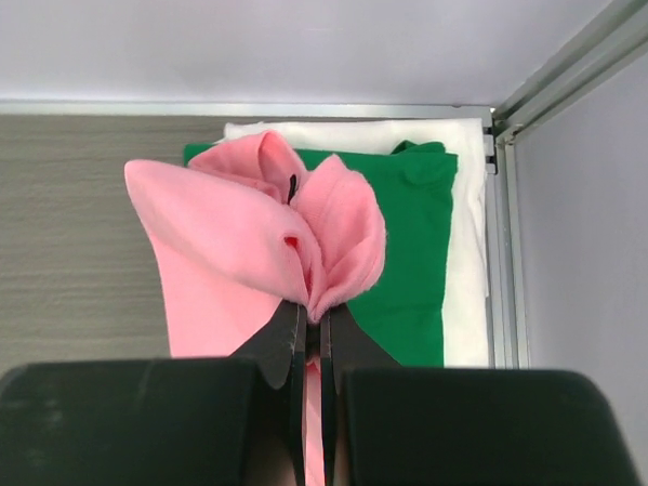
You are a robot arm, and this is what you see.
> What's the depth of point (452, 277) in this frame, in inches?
13.5 inches
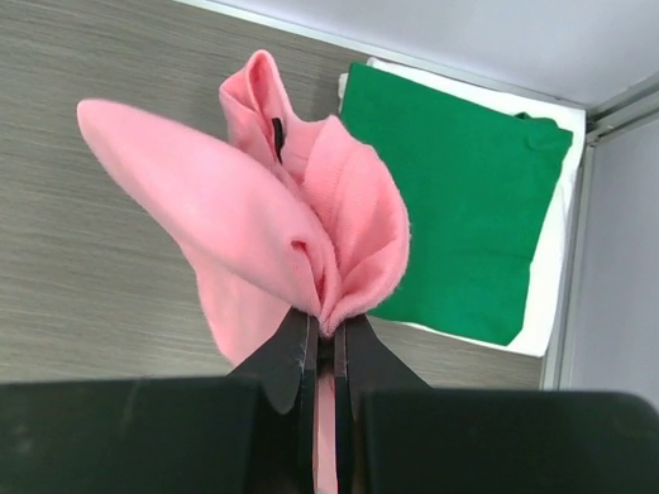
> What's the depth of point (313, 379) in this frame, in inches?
3.3 inches
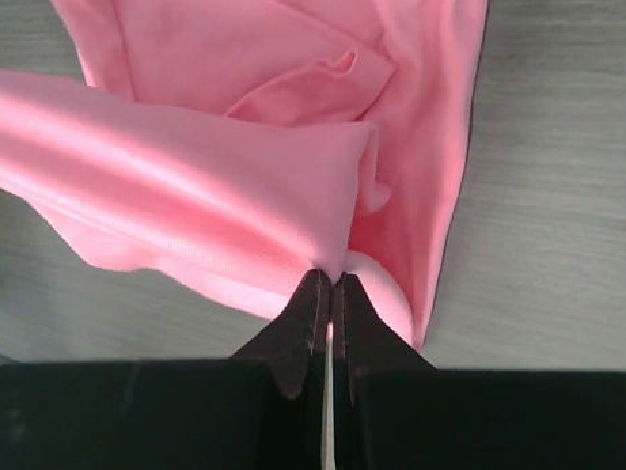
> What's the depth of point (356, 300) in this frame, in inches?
4.5 inches
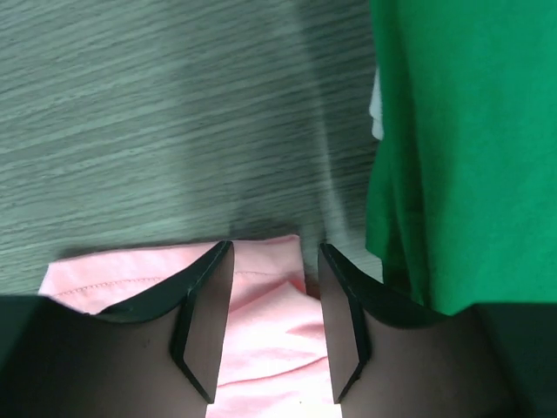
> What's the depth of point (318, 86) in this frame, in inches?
4.9 inches
